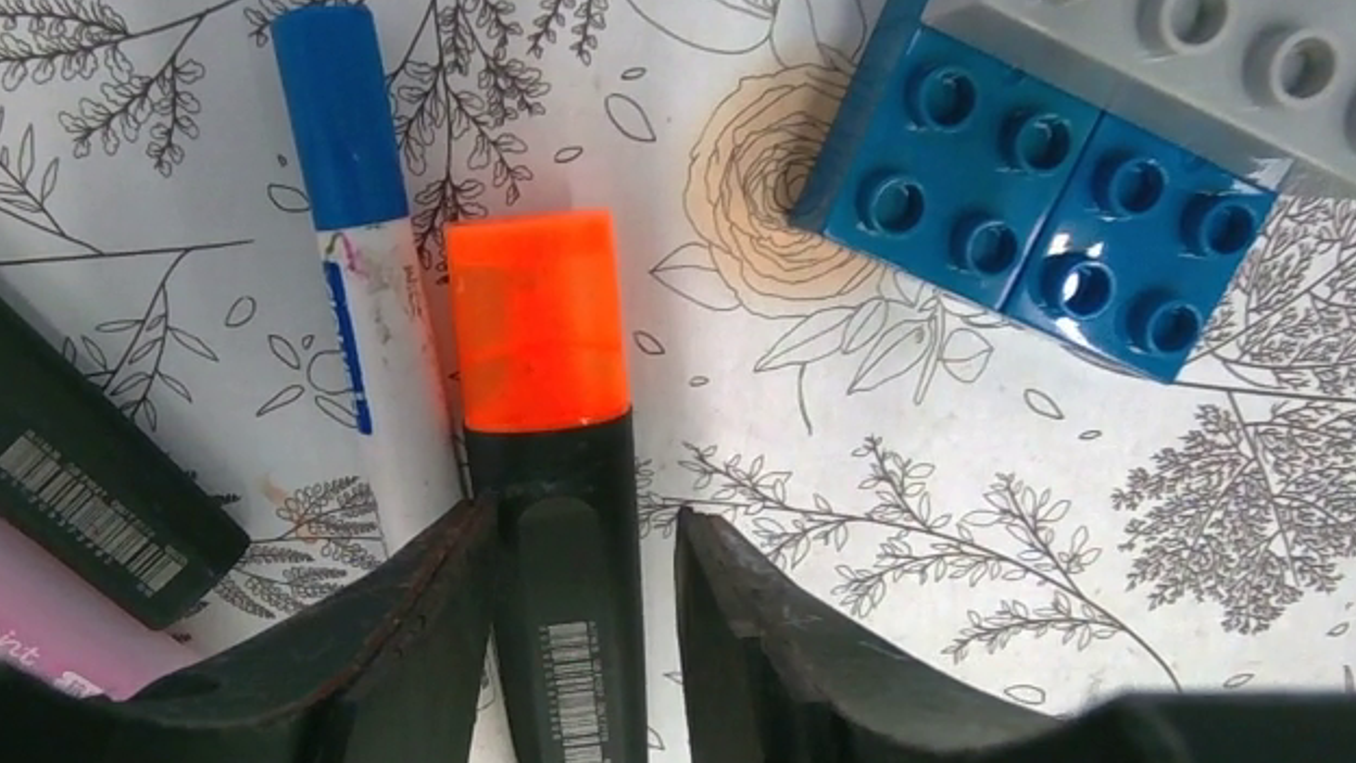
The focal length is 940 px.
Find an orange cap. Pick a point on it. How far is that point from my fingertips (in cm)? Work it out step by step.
Where the fingertips would meet: at (577, 534), depth ≈ 14.9 cm
Orange cap: at (531, 266), depth ≈ 14.1 cm
Ahead = object depth - fingertip depth = 14.1 - 14.9 = -0.8 cm
Right of the fingertips ≈ -0.7 cm
Down from the fingertips ≈ -4.1 cm
Distance = sqrt(ahead^2 + right^2 + down^2) = sqrt((-0.8)^2 + (-0.7)^2 + (-4.1)^2) = 4.2 cm
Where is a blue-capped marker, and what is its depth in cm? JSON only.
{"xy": [327, 48], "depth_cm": 13.3}
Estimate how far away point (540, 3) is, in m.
0.145
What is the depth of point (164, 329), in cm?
15.5
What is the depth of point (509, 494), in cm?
15.0
